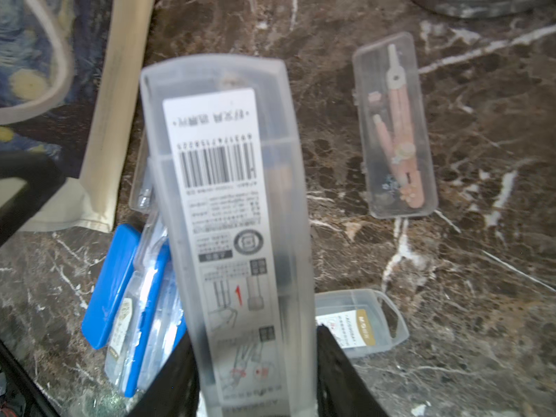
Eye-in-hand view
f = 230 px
Find the distance between point (488, 108) and the counter located at (466, 271). Report lengths in m. Format: JSON
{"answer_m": 0.111}

What distance separates the counter located at (466, 271) from the camera, in m? Format: JSON
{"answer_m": 0.180}

Distance of point (91, 53) from camera < 0.6 meters? Format: JSON
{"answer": true}

I want the depth gap: how far behind point (488, 108) is point (119, 214), in m? Format: JSON
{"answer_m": 0.136}

Identify whichever of point (383, 123) and point (37, 174) lies farther from the camera. Format: JSON
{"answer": "point (383, 123)"}

What is the depth value of point (153, 110), in m? Format: JSON
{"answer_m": 0.058}

At what distance from the camera does point (329, 133) appear, in m? Format: JSON
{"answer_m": 0.225}

What is the distance between point (91, 53) and point (119, 214), measured point to point, in m? Format: JSON
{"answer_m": 0.193}

